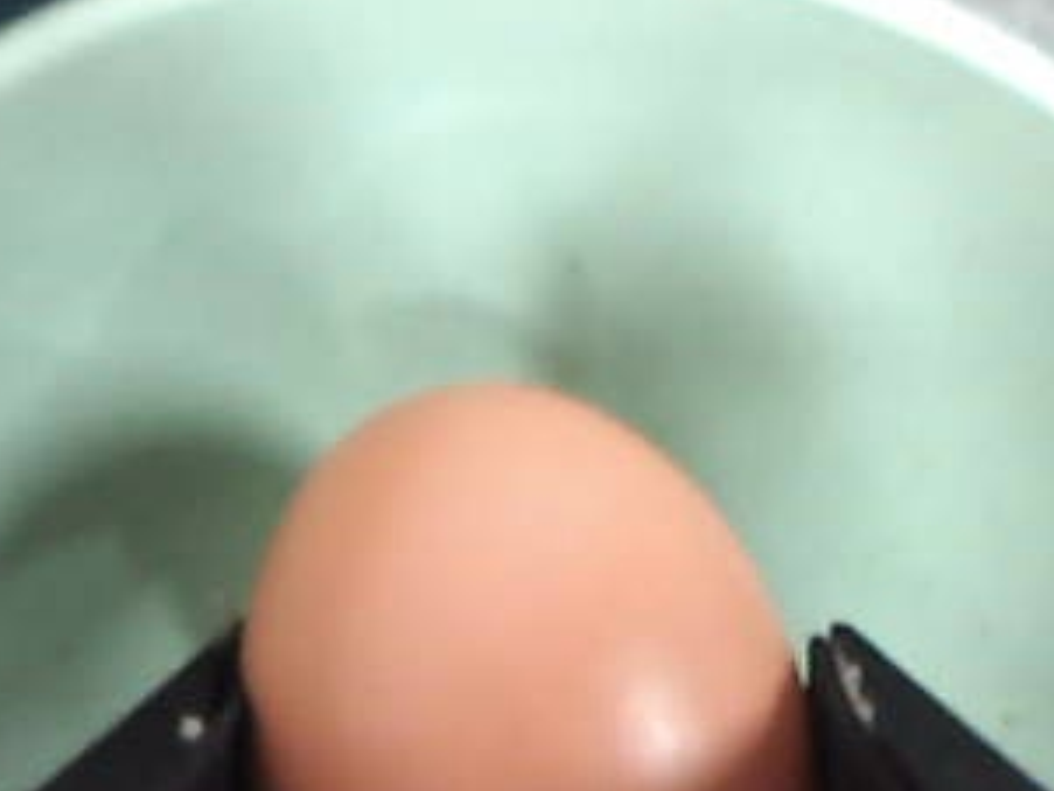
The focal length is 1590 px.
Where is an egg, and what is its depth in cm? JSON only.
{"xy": [541, 771], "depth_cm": 10.6}
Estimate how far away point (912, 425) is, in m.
0.147
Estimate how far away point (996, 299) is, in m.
0.134
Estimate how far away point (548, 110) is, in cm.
13.2
